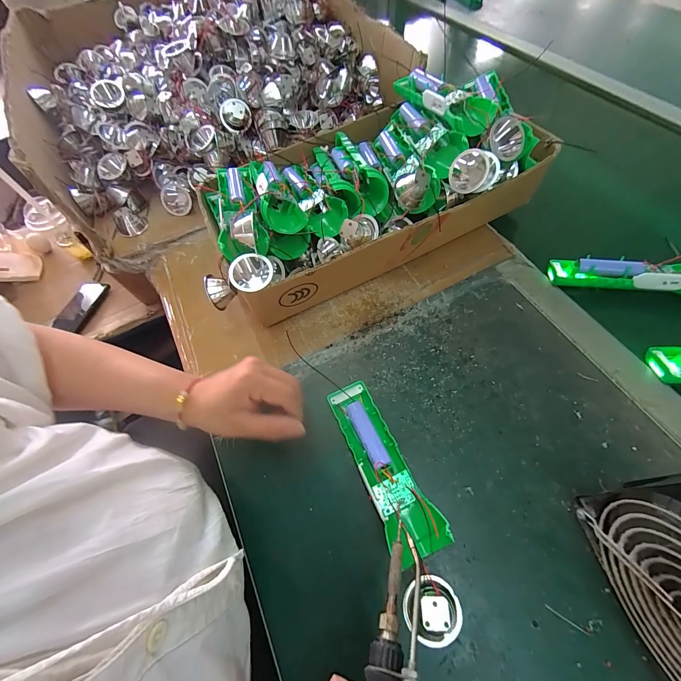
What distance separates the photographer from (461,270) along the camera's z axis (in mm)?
400

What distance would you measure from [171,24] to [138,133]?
215mm

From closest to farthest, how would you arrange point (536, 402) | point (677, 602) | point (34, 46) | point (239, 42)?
point (677, 602), point (536, 402), point (239, 42), point (34, 46)

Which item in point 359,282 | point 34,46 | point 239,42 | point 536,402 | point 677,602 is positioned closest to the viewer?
point 677,602

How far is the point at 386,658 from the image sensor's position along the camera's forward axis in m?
0.184

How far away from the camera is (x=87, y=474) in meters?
0.191

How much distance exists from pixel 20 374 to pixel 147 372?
8.4 cm

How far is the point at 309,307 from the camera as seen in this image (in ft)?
1.307

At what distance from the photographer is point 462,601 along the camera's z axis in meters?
0.259

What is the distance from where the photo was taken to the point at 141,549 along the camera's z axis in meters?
0.190

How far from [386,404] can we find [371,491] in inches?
3.54

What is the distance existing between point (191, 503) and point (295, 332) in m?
0.208

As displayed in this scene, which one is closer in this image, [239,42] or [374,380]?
[374,380]

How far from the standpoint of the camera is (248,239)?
1.096ft

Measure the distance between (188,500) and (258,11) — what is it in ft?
2.131

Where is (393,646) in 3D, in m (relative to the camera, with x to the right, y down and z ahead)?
(0.031, 0.179, 0.188)

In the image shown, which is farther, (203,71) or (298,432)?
(203,71)

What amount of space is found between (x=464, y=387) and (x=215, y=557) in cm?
26.7

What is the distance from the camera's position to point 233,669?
0.216 metres

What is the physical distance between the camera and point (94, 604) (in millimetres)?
159

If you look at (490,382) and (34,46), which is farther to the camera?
(34,46)

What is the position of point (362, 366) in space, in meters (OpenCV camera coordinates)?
(0.025, 0.030, 0.368)

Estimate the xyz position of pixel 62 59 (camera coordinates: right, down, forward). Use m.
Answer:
(-0.458, -0.463, 0.531)
